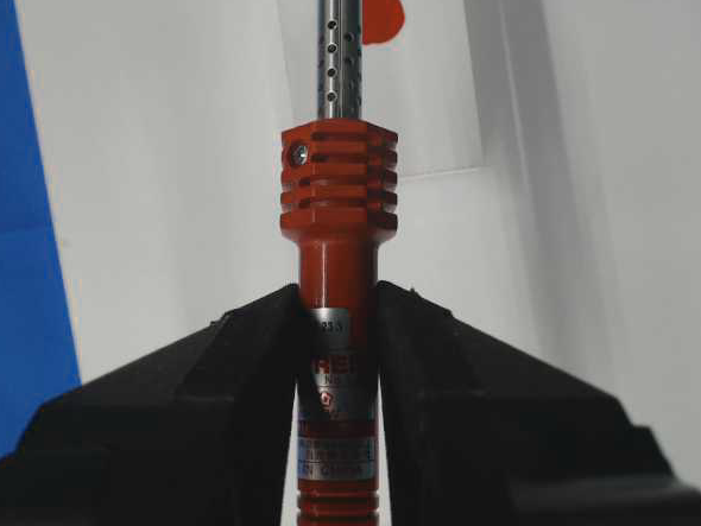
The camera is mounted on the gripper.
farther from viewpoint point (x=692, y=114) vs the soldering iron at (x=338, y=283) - Point (x=692, y=114).
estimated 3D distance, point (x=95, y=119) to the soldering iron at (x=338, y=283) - 0.134 meters.
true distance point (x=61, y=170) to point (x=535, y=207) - 0.152 meters.
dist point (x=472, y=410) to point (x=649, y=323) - 0.176 meters.
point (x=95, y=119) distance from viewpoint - 0.248 meters.
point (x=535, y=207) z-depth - 0.241 meters.
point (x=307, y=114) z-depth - 0.228 meters.
